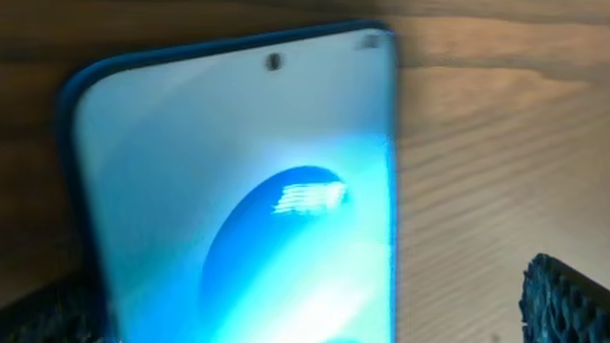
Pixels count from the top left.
Compute the lateral displacement of the phone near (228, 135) from the center of the fingertips. (in millimetres) Roughly is fine. Left: 19 millimeters
How far should I advance the hand so its fingertips are level with the phone in millimetres? Roughly is fine. 10 millimeters
vertical offset, wrist-cam image, gripper line to the phone
(in millimetres) Roughly is fine. Up: 28 millimeters
